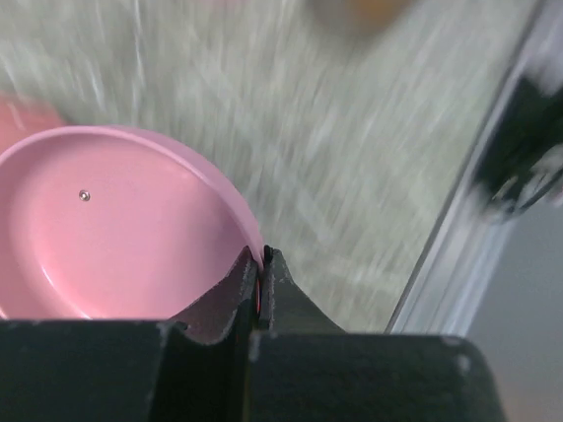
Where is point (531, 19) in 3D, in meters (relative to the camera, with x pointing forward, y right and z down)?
(0.539, 0.353, -0.271)

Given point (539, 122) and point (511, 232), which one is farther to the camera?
point (511, 232)

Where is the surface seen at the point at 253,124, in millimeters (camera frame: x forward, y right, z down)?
(400, -29, -89)

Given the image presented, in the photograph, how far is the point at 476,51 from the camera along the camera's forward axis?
499mm

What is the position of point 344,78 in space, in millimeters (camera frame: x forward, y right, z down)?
(436, 71, -150)

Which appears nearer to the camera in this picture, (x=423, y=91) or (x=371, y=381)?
(x=371, y=381)

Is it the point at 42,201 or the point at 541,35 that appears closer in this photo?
the point at 42,201

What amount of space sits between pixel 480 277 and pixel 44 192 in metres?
0.462

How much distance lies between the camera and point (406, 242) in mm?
438

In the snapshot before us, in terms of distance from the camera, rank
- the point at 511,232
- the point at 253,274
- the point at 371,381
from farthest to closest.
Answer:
the point at 511,232 → the point at 253,274 → the point at 371,381

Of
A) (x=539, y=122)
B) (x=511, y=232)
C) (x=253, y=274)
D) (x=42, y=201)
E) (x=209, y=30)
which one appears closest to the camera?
(x=253, y=274)

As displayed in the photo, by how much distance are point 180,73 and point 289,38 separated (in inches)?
4.98

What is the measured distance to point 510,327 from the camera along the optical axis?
466mm

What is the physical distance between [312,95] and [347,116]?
0.154 ft

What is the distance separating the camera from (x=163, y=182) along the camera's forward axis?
0.146 meters

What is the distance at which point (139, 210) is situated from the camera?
0.153 meters

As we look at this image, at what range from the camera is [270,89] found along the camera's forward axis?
410 mm

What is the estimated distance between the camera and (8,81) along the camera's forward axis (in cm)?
33.9

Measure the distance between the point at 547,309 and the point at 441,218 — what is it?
0.630ft

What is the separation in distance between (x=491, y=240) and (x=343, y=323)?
21.9cm

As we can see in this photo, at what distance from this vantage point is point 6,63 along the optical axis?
0.340 meters

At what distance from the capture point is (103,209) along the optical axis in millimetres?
154
